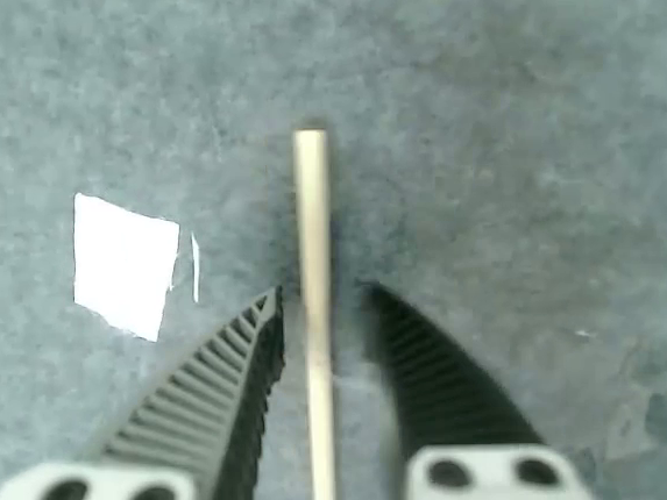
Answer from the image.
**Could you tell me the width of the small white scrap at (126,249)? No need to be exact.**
Somewhere near 2 cm.

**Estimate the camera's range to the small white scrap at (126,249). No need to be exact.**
It's about 12 cm away.

